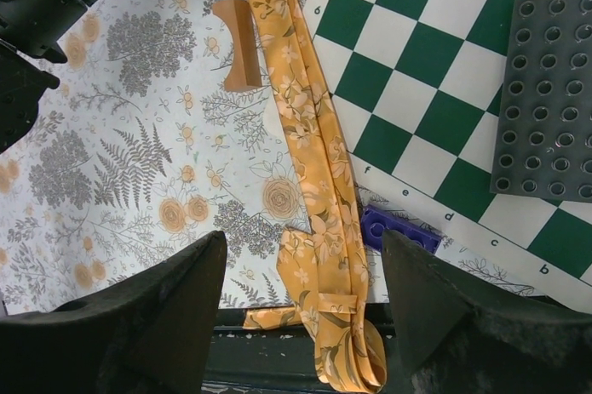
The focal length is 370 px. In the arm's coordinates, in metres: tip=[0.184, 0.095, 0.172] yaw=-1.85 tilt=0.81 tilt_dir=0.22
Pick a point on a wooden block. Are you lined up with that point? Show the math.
Wooden block: at (232, 10)
Spot straight below the gripper: (399, 181)
Offset right in the image ~ -0.140 m
Offset up in the image ~ 0.142 m
Image right, in the arm's axes = (cos(yaw), sin(yaw)) = (cos(-1.85), sin(-1.85)) = (-0.276, -0.961)
Image up, in the arm's axes = (-sin(yaw), cos(yaw)) = (0.961, -0.276)
Move = offset right * image right + offset up * image up = -0.140 * (-0.276, -0.961) + 0.142 * (0.961, -0.276) = (0.175, 0.095) m
Target = tip + move = (0.184, 0.095) + (0.175, 0.095) = (0.359, 0.190) m
Length of the move = sqrt(0.175**2 + 0.095**2) = 0.199 m
Lined up (within 0.02 m)? 0.199 >= 0.02, so no
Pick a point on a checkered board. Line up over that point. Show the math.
Checkered board: at (410, 40)
Spot straight below the gripper: (399, 181)
Offset right in the image ~ 0.005 m
Offset up in the image ~ 0.107 m
Image right, in the arm's axes = (cos(yaw), sin(yaw)) = (cos(-1.85), sin(-1.85)) = (-0.276, -0.961)
Image up, in the arm's axes = (-sin(yaw), cos(yaw)) = (0.961, -0.276)
Move = offset right * image right + offset up * image up = 0.005 * (-0.276, -0.961) + 0.107 * (0.961, -0.276) = (0.101, -0.034) m
Target = tip + move = (0.184, 0.095) + (0.101, -0.034) = (0.285, 0.061) m
Length of the move = sqrt(0.101**2 + (-0.034)**2) = 0.107 m
Lined up to begin with (within 0.02 m)? 0.107 >= 0.02, so no
